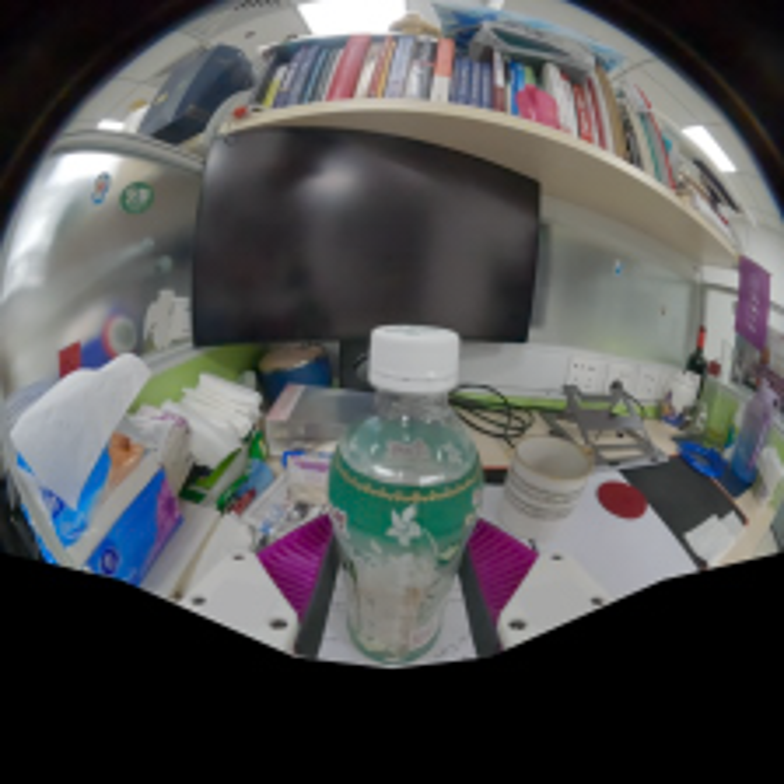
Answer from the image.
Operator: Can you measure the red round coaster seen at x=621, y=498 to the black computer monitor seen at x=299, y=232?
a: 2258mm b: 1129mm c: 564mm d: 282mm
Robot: c
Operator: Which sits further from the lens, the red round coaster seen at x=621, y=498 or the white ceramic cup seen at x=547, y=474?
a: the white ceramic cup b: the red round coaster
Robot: b
